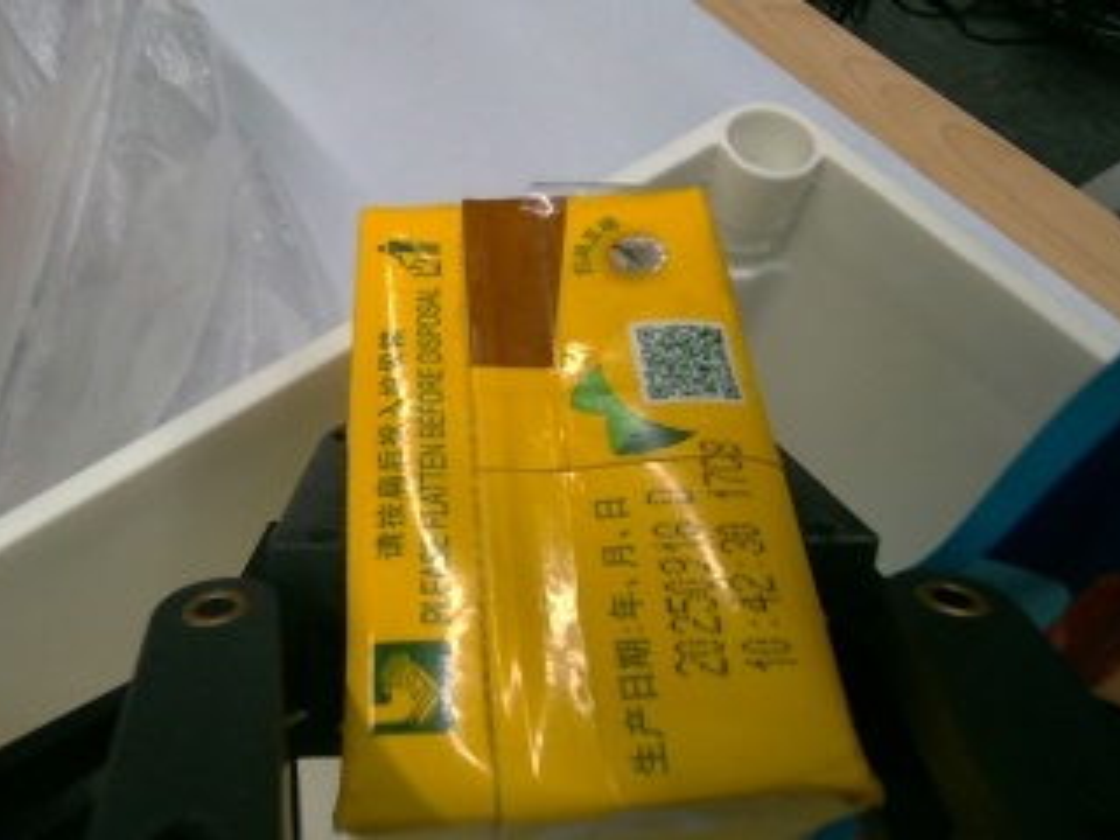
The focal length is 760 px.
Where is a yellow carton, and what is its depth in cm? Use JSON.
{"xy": [593, 670], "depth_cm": 6.6}
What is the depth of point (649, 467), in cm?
7.6
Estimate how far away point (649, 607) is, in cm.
6.9
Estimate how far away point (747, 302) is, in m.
0.156
